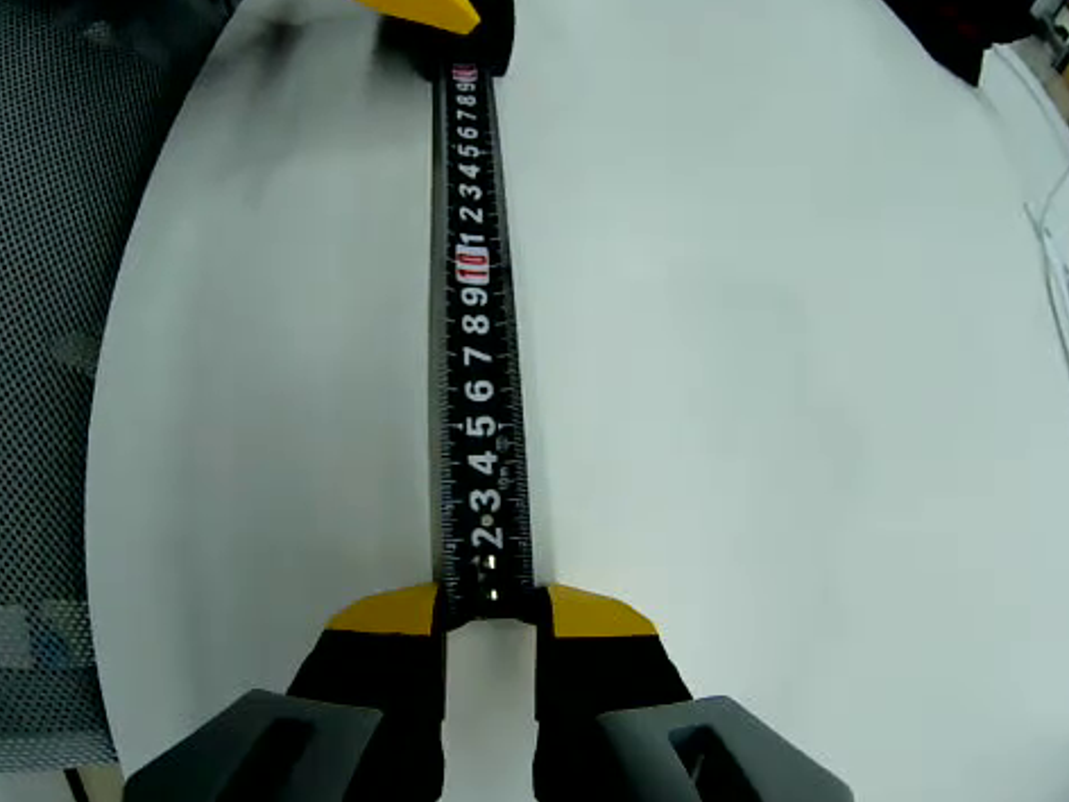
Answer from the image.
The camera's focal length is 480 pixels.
the black tape measure, width
Answer: 0.022 m
What's the distance from my viewpoint to the black tape measure?
Answer: 0.111 m
